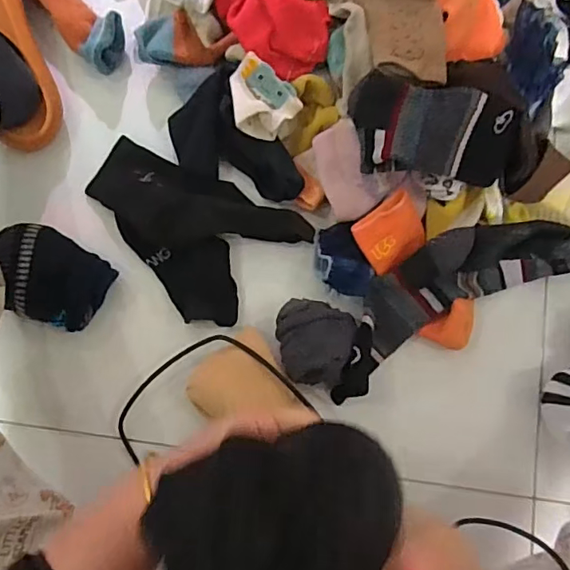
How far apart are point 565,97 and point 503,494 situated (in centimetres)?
42.9

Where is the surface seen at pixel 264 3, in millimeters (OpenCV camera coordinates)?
(-21, -267, 499)

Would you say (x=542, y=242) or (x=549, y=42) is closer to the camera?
(x=549, y=42)

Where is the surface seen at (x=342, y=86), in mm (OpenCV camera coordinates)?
(56, -195, 521)

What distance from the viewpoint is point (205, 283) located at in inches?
21.19

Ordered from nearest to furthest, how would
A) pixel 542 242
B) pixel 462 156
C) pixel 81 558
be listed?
pixel 81 558, pixel 462 156, pixel 542 242

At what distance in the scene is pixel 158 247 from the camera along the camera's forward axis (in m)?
0.541

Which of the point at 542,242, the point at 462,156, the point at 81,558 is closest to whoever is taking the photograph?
the point at 81,558

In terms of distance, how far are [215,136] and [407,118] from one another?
193 mm

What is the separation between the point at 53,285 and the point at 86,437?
0.155 meters

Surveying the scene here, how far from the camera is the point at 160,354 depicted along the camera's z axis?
0.528 m

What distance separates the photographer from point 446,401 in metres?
0.561

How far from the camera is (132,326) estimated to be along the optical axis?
53.4 centimetres

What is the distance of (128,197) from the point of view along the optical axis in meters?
0.546

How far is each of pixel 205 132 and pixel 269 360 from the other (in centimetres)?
24.6

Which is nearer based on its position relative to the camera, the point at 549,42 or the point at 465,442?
the point at 549,42

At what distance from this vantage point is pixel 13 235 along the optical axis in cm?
49.3

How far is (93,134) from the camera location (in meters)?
0.563

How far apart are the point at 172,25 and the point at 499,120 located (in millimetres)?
348

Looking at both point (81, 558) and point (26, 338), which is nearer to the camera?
point (81, 558)

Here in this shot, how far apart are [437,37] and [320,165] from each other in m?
0.160

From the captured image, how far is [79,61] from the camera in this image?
0.581m

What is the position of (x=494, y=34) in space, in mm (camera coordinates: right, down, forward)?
(208, -250, 541)
